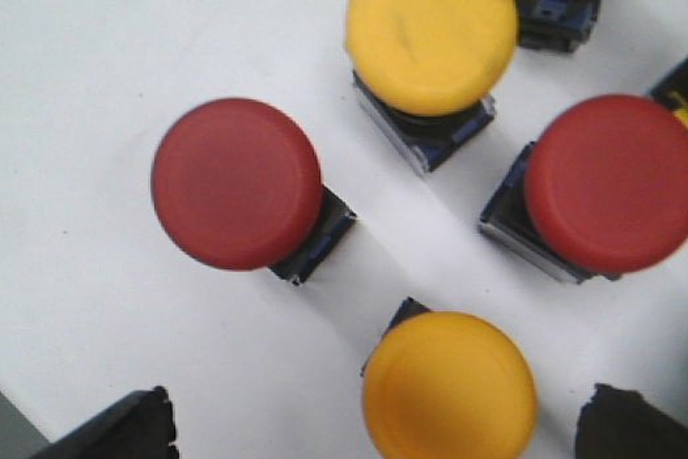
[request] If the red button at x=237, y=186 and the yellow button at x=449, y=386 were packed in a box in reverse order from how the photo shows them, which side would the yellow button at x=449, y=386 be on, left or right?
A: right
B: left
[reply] B: left
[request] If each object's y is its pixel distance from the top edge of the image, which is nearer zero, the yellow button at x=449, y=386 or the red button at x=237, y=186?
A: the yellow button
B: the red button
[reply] B: the red button
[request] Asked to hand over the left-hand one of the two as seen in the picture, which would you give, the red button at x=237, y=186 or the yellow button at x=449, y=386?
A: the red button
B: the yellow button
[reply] A: the red button
